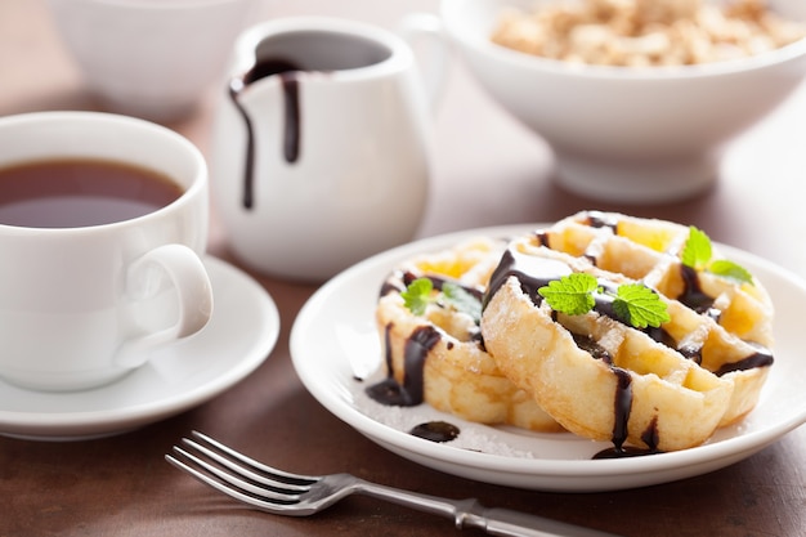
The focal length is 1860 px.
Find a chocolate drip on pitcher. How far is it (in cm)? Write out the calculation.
Position in the image: (287, 120)
Opposite edges: (251, 207), (277, 58)
Apparent span = sqrt((277 - 251)^2 + (207 - 58)^2) = 151 px
True span: about 6.2 cm
Distance = focal length * true span / apparent span = 1860 * 6.2 / 151 = 76.4 cm
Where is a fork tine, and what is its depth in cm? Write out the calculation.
Position in the image: (240, 474)
Opposite edges: (174, 451), (299, 496)
Apparent span = sqrt((299 - 174)^2 + (496 - 451)^2) = 133 px
True span: about 4.5 cm
Distance = focal length * true span / apparent span = 1860 * 4.5 / 133 = 62.9 cm
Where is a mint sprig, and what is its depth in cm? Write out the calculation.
Position in the image: (623, 299)
Opposite edges: (538, 289), (667, 310)
Apparent span = sqrt((667 - 538)^2 + (310 - 289)^2) = 131 px
True span: about 4.3 cm
Distance = focal length * true span / apparent span = 1860 * 4.3 / 131 = 61.1 cm
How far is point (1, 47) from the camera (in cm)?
102.1
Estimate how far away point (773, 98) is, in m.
0.807
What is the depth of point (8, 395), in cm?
65.8
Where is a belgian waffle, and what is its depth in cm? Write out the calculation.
Position in the image: (619, 353)
Opposite edges: (488, 286), (761, 381)
Apparent span = sqrt((761 - 488)^2 + (381 - 286)^2) = 289 px
True span: about 9.7 cm
Distance = focal length * true span / apparent span = 1860 * 9.7 / 289 = 62.4 cm
